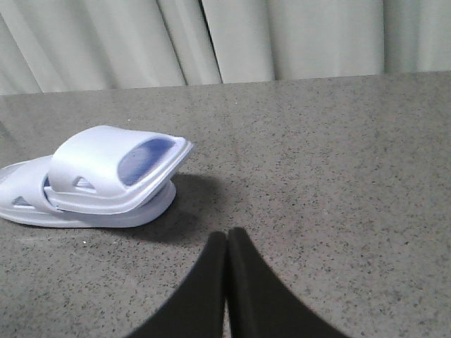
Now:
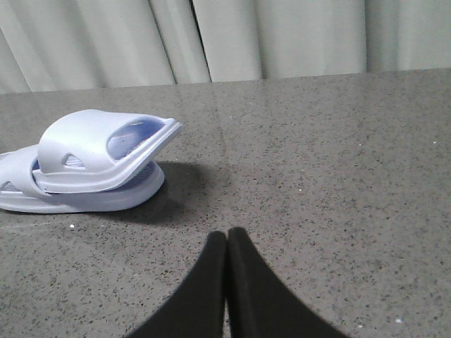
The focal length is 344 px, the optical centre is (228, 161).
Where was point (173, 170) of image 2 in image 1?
[184, 183]
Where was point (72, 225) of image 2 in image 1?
[84, 241]
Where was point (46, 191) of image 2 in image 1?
[58, 208]
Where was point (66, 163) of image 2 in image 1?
[77, 185]
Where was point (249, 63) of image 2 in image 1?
[261, 64]
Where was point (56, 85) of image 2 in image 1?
[66, 85]
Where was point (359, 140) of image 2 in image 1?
[376, 152]
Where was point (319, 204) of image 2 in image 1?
[334, 225]
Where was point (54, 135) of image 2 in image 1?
[65, 156]
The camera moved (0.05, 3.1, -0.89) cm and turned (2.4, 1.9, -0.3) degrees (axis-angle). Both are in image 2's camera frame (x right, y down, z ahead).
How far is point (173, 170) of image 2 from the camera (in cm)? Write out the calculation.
Same point in image 1: (184, 183)
Lens distortion: small
Corrected for the turn = (184, 183) rotated by (-2.4, -1.9, 0.3) degrees = (172, 197)
Disparity in y = 197 - 170 = 27 px
Pixels from centre = 197 - 161 = 36 px
Depth = (focal length * move down - pixels from centre * move ahead) / disparity = (344 * 3.1 - 36 * (-0.89)) / 27 = (1066.4 - (-32.04)) / 27 = 1098.44 / 27 = 40.7 cm
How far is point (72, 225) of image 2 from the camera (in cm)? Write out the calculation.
Same point in image 1: (84, 241)
Lens distortion: small
Corrected for the turn = (84, 241) rotated by (-2.4, -1.9, 0.3) degrees = (68, 257)
Disparity in y = 257 - 225 = 32 px
Pixels from centre = 257 - 161 = 96 px
Depth = (focal length * move down - pixels from centre * move ahead) / disparity = (344 * 3.1 - 96 * (-0.89)) / 32 = (1066.4 - (-85.44)) / 32 = 1151.84 / 32 = 36.0 cm
